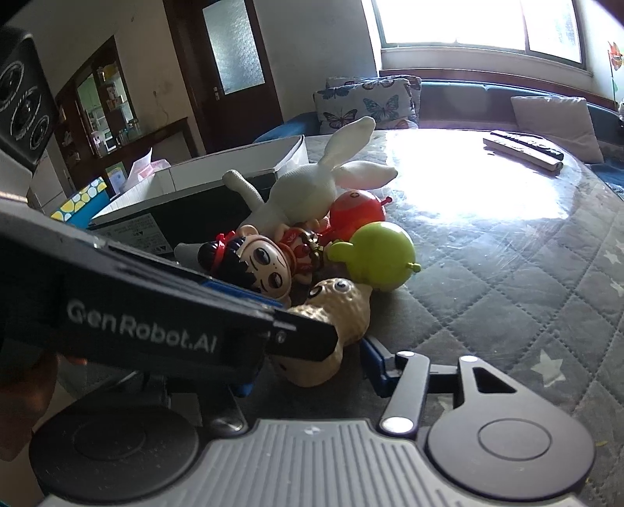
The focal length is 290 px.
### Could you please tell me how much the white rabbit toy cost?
I'm sorry, but the photo doesn't show what the rabbit toy cost.

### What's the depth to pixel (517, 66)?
149 cm

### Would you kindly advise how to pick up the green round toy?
Grip its round body gently, please.

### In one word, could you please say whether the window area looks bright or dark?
Bright

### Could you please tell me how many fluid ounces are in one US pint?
16 US fluid ounces.

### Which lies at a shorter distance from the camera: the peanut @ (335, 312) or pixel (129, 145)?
the peanut @ (335, 312)

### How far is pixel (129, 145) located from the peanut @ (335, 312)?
250 cm

